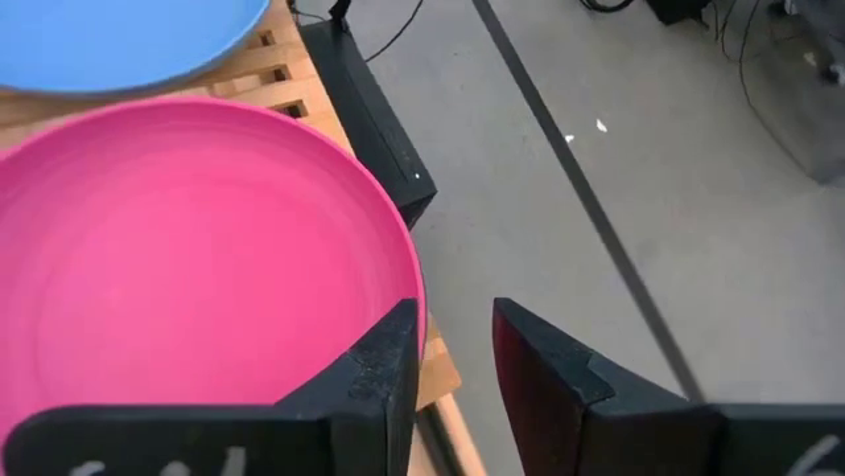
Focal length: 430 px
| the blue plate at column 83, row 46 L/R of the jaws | Left |
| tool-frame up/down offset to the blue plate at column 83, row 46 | Up: 7 centimeters |
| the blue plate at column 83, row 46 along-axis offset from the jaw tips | 17 centimeters |
